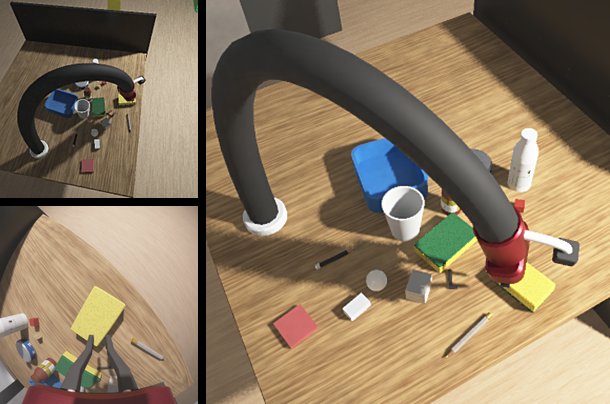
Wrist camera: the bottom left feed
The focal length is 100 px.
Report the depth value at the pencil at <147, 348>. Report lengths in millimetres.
173 millimeters
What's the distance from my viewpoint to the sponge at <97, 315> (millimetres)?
163 millimeters
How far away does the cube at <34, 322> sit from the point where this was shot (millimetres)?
209 millimeters
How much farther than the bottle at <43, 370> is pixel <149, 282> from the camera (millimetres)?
587 millimeters
